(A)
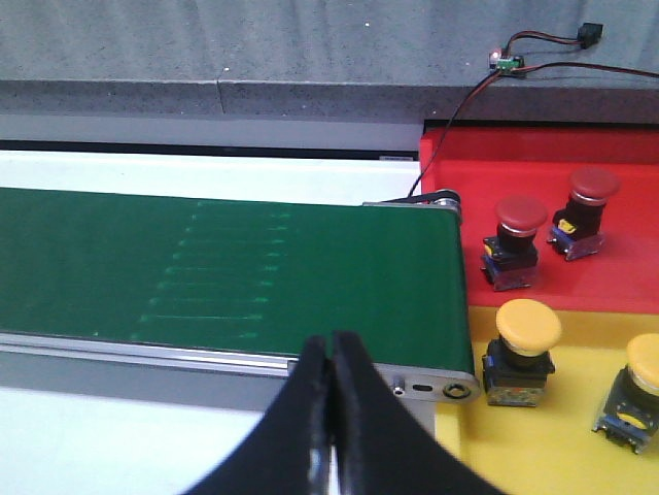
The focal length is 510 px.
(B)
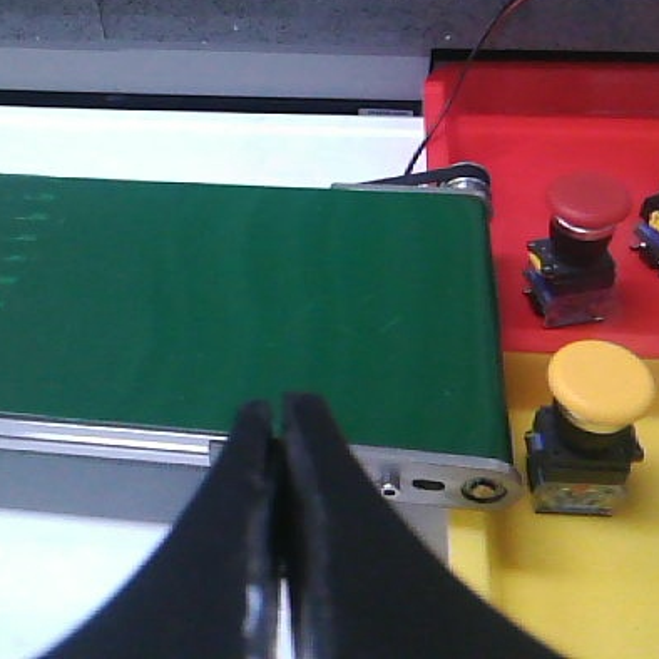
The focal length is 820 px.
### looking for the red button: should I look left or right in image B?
Right

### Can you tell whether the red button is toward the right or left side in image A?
Right

